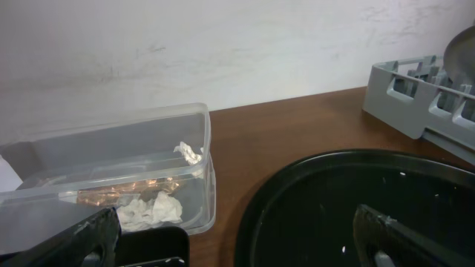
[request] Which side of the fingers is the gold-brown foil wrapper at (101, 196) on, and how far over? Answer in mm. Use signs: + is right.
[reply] -190
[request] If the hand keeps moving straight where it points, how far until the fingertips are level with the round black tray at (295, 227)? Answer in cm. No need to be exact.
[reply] 14
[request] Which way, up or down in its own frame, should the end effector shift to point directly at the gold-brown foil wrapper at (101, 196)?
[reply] down
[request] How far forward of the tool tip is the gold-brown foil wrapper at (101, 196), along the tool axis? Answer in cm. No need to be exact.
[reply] 19
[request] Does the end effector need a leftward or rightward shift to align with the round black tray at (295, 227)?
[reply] right
